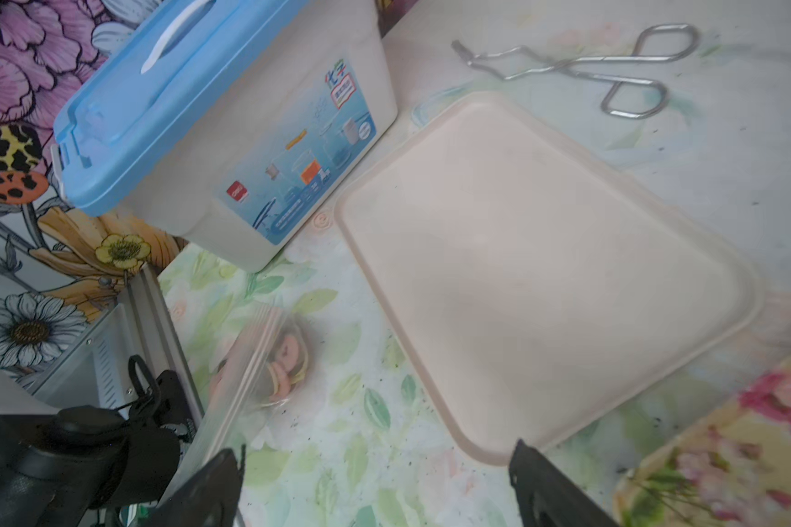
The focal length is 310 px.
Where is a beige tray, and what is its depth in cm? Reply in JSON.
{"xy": [551, 290], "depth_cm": 24.4}
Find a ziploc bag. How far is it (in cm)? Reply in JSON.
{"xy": [265, 362], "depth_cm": 25.8}
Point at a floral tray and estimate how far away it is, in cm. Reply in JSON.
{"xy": [728, 486], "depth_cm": 16.8}
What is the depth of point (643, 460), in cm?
18.2
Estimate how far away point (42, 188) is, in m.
0.369
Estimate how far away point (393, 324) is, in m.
0.280
